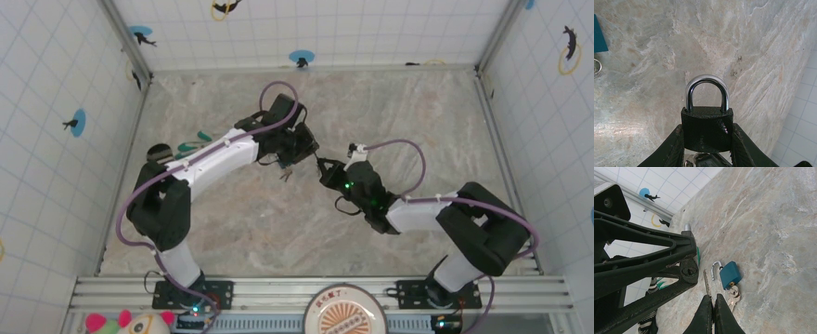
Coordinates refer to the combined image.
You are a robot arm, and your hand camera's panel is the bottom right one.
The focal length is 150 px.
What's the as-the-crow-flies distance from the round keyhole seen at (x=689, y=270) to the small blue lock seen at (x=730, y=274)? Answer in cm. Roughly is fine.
14 cm
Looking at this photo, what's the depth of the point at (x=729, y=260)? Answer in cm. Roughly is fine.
28 cm
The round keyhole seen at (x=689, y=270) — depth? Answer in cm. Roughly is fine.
11 cm
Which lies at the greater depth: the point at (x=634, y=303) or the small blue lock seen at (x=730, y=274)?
the small blue lock seen at (x=730, y=274)
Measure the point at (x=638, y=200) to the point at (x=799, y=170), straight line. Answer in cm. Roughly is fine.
70 cm
